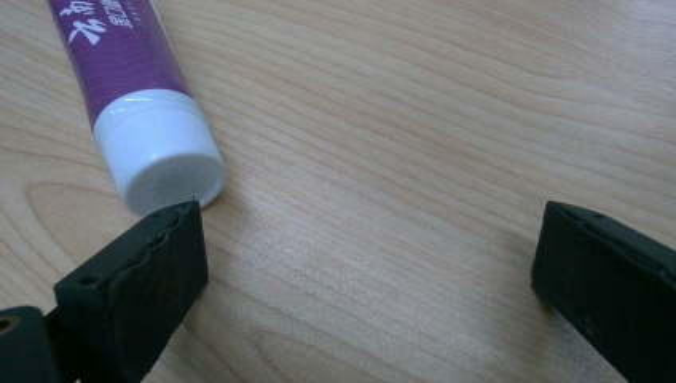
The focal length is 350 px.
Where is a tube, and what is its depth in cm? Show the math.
Pixel: (153, 138)
Opposite edges: (90, 117), (185, 79)
Size in pixels = sqrt((185 - 90)^2 + (117 - 79)^2) = 102 px
Actual size: about 2.6 cm
Distance from the camera = focal length * actual size / size in pixels = 350 * 2.6 / 102 = 8.9 cm
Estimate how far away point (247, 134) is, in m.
0.12
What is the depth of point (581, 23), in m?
0.15
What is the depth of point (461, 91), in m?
0.13
